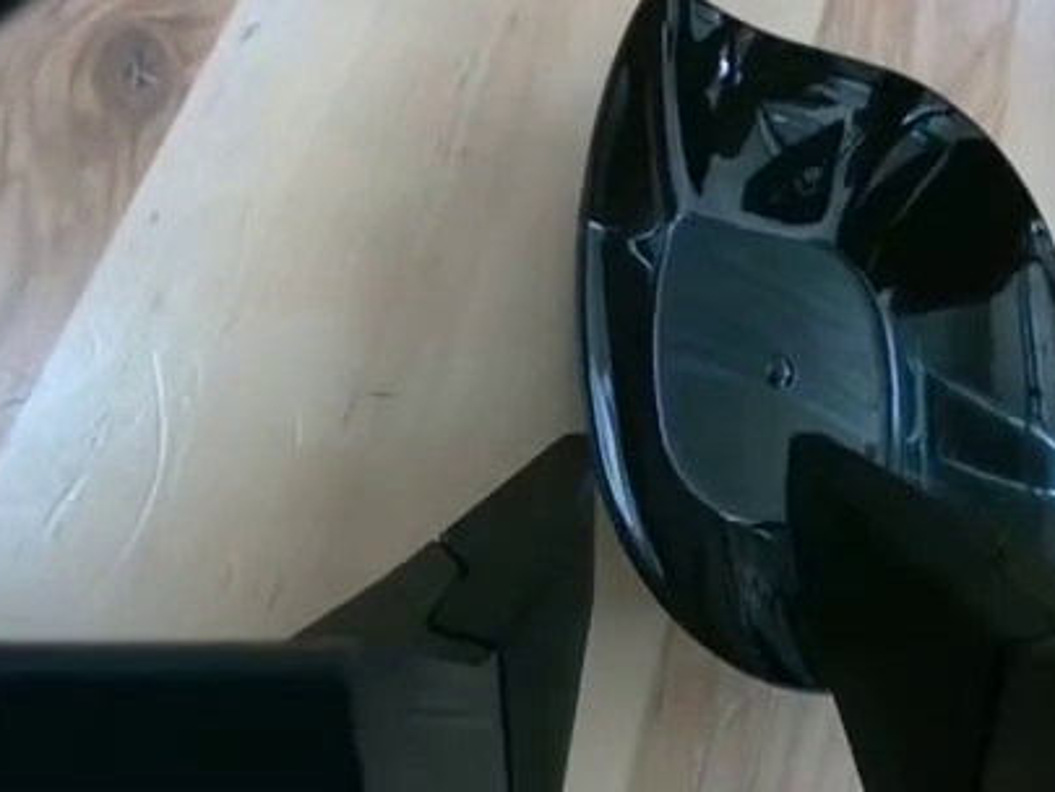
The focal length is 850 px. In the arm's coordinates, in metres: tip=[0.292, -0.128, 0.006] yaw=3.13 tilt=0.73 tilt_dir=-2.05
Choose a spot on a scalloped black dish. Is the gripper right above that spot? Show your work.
Scalloped black dish: at (827, 287)
Spot straight below the gripper: (696, 478)
Error right in the picture ≈ 0.027 m
Error up in the picture ≈ 0.031 m
Picture right, in the arm's axes = (cos(yaw), sin(yaw)) = (cos(3.13), sin(3.13)) = (-1.000, 0.012)
Picture up, in the arm's axes = (-sin(yaw), cos(yaw)) = (-0.012, -1.000)
Move = error right × picture right + error up × picture up = 0.027 × (-1.000, 0.012) + 0.031 × (-0.012, -1.000) = (-0.027, -0.031) m
Target = tip + move = (0.292, -0.128) + (-0.027, -0.031) = (0.265, -0.159) m
Distance to move = √((-0.027)² + (-0.031)²) = 0.041 m
Lined up (within 0.02 m)? 0.041 ≥ 0.02, so no
